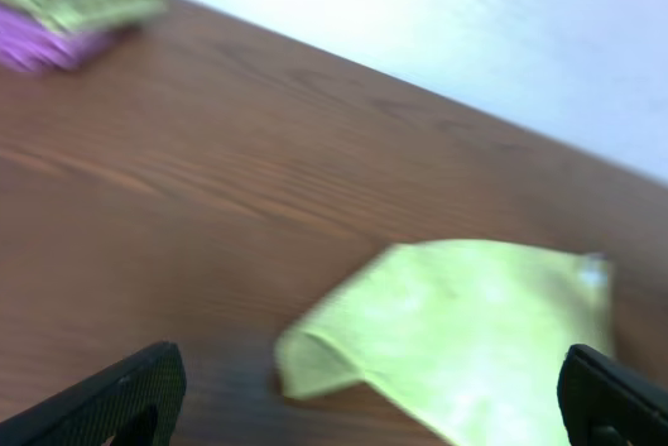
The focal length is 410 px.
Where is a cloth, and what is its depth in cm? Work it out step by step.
Pixel: (1, 30)
Edge pixels: (23, 70), (36, 22)
Span in pixels = sqrt((36 - 23)**2 + (70 - 22)**2) = 50 px
Real span ~ 3.8 cm
Distance from the camera = focal length * real span / span in pixels = 410 * 3.8 / 50 = 31.2 cm
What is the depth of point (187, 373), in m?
0.22
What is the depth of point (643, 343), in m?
0.41
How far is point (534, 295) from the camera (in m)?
0.38
